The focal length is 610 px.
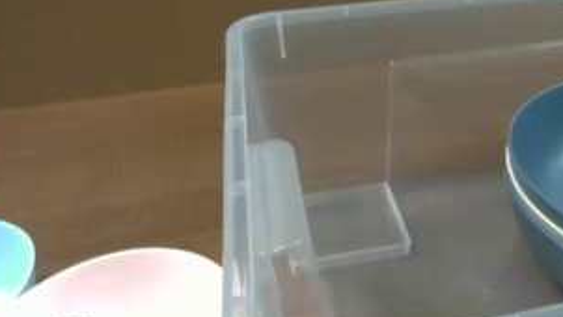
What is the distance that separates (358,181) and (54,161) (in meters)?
0.26

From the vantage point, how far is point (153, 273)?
33.2cm

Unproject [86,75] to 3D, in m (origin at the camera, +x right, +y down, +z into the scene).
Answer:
(-0.181, -0.080, 0.619)

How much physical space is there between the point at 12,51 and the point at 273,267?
47.6 cm

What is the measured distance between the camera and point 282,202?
25.9 centimetres

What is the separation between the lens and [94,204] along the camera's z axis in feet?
1.55

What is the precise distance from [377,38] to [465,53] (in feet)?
0.20

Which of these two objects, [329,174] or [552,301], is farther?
[329,174]

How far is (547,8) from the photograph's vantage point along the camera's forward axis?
1.218 ft

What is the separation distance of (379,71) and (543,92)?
10.7 cm

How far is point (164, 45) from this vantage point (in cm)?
60.7

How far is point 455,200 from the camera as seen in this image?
1.343 ft

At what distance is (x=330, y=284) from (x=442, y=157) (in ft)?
0.42

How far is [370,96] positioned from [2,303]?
24.8 cm

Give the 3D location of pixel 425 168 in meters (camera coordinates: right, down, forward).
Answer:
(0.105, 0.007, 0.427)

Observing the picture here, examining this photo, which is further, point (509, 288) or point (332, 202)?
point (332, 202)

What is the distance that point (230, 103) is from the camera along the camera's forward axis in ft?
0.91

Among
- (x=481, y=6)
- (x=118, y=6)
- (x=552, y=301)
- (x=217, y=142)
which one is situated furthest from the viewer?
(x=118, y=6)

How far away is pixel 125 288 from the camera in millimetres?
333

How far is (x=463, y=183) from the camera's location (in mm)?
425

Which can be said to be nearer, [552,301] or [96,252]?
[552,301]

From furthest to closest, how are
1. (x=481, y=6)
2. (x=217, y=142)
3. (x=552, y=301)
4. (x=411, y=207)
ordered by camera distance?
(x=217, y=142) → (x=411, y=207) → (x=481, y=6) → (x=552, y=301)

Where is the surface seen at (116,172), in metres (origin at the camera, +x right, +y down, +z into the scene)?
(-0.125, 0.010, 0.507)
